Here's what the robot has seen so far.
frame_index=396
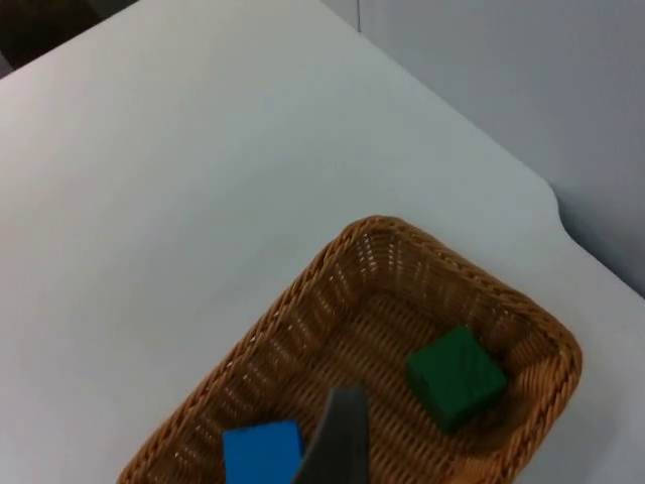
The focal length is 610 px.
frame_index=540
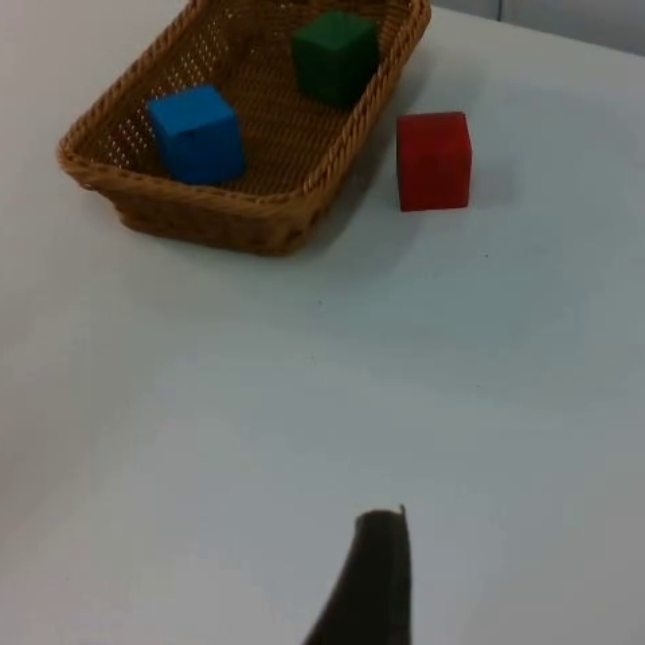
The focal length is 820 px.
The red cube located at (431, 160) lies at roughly 0.559 m from the camera.
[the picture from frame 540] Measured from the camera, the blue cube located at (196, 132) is 0.569 m away.
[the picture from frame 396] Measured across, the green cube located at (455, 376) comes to 0.061 m.
